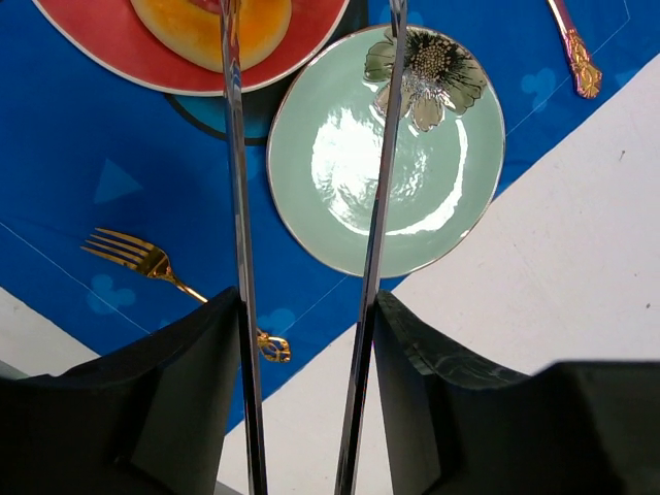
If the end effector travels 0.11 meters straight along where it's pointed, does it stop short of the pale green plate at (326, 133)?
Yes.

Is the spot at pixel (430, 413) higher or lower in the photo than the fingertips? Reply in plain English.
The spot at pixel (430, 413) is lower in the photo.

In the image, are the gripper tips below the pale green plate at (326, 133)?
Yes.

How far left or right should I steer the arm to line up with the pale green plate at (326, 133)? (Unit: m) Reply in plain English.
0.007 meters right to line up with the pale green plate at (326, 133).

